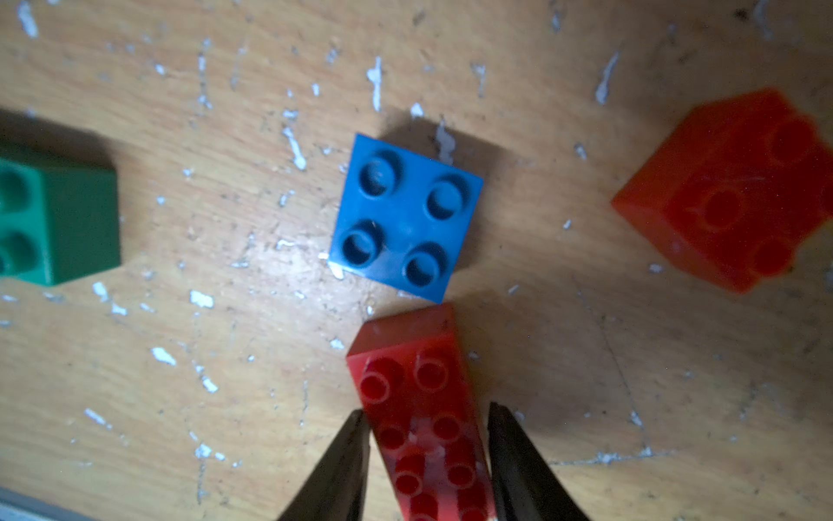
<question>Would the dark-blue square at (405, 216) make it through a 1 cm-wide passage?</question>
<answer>No.</answer>
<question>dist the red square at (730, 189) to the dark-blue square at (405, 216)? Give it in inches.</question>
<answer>2.8 in.</answer>
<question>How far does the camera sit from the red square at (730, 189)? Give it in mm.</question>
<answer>62 mm.</answer>
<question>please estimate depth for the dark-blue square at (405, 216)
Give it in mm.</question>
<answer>73 mm.</answer>
